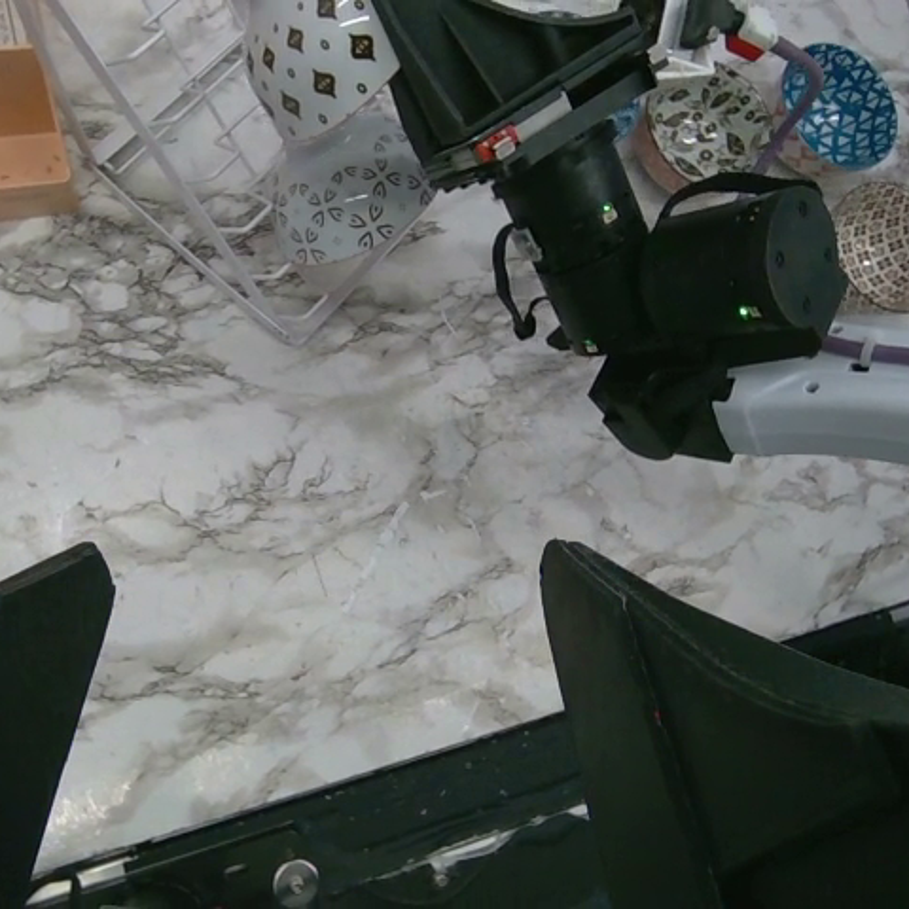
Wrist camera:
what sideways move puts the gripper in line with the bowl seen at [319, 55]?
9 mm left.

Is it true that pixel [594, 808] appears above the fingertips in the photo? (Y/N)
N.

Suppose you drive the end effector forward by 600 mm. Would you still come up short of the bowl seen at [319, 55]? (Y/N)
N.

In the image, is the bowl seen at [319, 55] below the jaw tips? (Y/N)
N.

